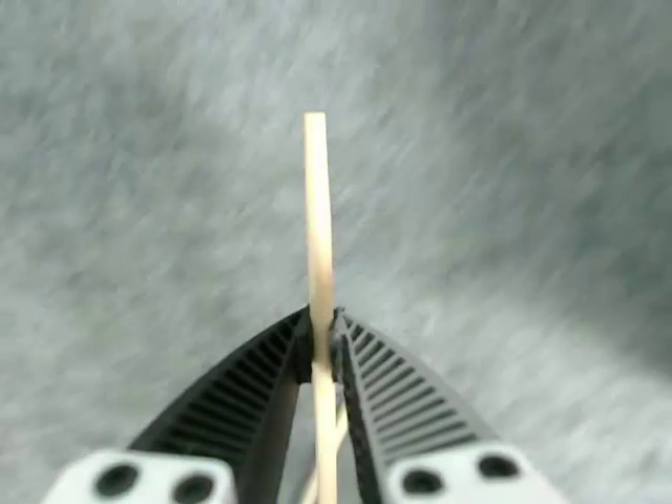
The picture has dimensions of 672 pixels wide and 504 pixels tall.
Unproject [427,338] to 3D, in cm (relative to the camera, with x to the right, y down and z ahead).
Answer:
(3.9, 3.7, 20.2)

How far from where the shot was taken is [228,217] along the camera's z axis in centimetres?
19.5

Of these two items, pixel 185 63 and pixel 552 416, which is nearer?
pixel 185 63

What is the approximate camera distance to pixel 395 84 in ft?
0.576

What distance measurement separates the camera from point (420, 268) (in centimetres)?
19.3

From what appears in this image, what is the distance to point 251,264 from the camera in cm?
19.9

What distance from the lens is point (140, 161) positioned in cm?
19.2

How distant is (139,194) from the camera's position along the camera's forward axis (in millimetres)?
195

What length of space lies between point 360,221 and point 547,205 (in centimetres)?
7.2

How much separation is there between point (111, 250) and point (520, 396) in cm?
18.6

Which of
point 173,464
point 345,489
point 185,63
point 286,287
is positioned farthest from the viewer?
point 345,489

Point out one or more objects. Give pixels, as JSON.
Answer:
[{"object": "single chopstick", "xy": [317, 210]}]

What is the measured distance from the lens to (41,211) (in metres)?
0.201

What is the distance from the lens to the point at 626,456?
0.209 metres

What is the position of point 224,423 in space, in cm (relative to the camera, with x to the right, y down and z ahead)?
(-2.1, 3.2, 9.0)

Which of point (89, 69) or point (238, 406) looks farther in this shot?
point (89, 69)

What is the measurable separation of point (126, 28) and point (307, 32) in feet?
0.225

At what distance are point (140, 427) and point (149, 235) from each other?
0.317 feet
